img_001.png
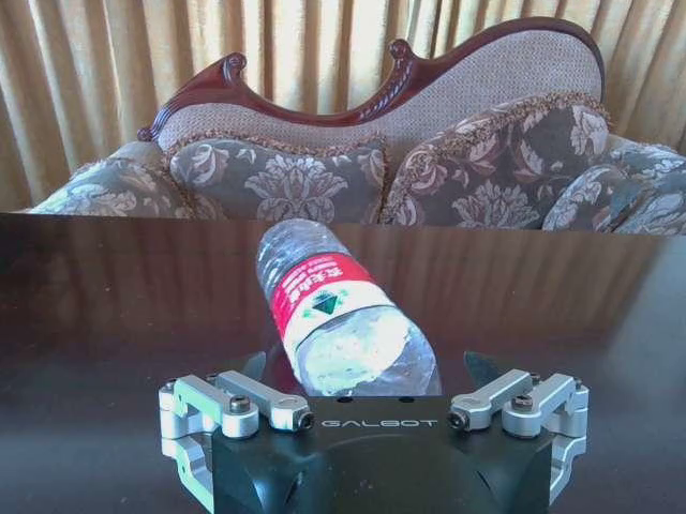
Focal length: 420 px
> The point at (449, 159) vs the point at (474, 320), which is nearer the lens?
The point at (474, 320), I think.
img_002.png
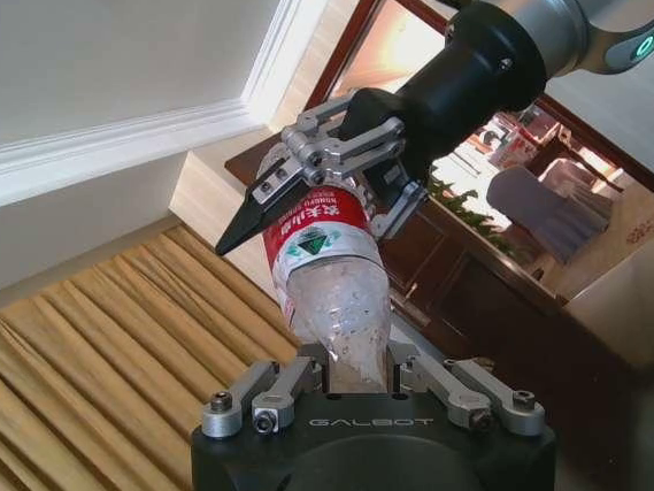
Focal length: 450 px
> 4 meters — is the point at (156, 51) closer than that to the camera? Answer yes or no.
Yes.
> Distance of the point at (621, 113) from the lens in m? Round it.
Looks like 2.0 meters.
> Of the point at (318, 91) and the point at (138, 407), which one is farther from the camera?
It's the point at (318, 91).
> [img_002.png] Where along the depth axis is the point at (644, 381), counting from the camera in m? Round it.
Close to 0.4 meters.
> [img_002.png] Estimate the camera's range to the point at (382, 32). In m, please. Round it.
2.6 meters from the camera.
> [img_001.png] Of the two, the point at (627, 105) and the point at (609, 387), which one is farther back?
The point at (627, 105) is further away.
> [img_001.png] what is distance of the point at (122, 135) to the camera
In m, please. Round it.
Close to 2.0 meters.
